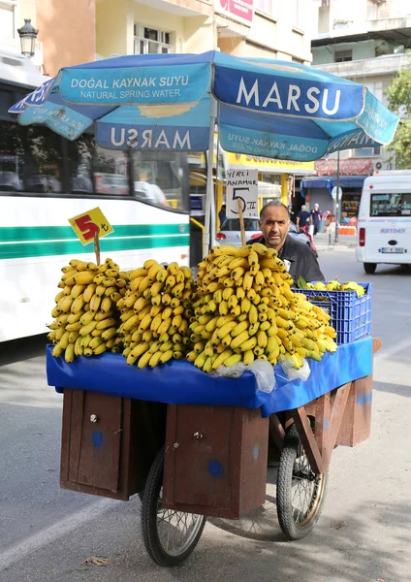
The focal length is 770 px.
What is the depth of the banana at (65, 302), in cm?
425.4
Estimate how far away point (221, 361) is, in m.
3.678
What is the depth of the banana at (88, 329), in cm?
405.9
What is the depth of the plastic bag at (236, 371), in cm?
364.8
